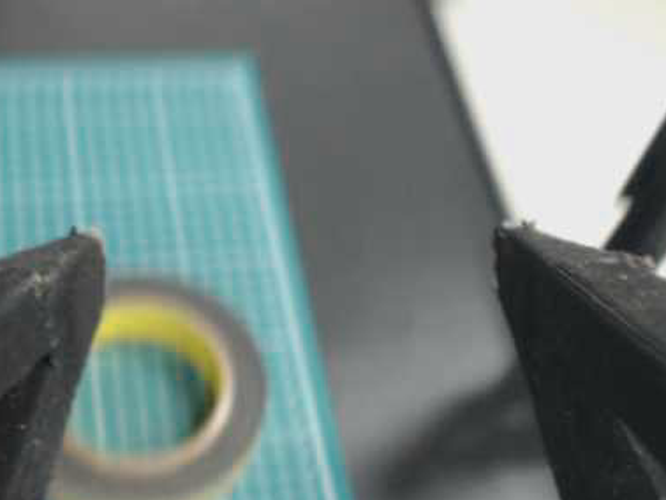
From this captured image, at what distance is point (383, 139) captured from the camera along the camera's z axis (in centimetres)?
65.4

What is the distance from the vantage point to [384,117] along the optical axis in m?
0.665

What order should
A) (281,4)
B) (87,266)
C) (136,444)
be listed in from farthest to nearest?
(281,4) → (136,444) → (87,266)

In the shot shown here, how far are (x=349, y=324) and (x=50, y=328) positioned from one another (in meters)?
0.439

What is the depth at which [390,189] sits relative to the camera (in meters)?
0.635

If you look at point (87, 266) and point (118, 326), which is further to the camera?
point (118, 326)

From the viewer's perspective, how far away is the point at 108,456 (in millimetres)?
484

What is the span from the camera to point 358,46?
2.278 ft

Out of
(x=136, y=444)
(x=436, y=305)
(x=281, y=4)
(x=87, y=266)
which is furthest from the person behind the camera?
(x=281, y=4)

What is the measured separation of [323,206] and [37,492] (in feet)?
1.578

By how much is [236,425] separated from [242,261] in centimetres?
10.9

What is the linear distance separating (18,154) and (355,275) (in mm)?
191

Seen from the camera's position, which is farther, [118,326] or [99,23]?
[99,23]

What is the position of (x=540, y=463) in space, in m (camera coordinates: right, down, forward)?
(0.101, 0.105, 0.554)

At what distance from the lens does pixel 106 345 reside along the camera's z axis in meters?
0.541

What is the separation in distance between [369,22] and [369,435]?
0.941 ft

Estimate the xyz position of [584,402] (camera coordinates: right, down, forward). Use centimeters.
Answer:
(3.0, 1.8, 13.7)

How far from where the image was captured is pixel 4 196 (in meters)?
0.578

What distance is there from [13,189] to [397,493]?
0.821 ft

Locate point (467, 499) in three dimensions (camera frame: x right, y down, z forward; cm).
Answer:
(6.4, 11.8, 53.5)

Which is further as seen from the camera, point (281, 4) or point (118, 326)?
point (281, 4)

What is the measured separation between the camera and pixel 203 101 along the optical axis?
0.642m

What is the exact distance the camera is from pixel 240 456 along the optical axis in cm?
49.4
